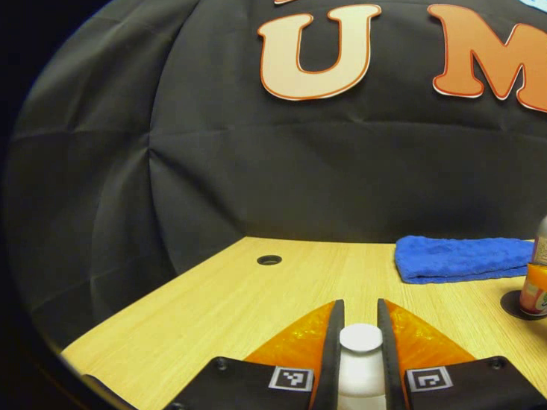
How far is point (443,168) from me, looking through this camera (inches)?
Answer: 16 in
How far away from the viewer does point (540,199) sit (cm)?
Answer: 29 cm
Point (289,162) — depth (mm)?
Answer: 571 mm
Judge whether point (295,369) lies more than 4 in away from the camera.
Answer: no
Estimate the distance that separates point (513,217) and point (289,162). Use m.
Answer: 0.58 m
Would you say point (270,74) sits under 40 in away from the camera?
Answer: yes
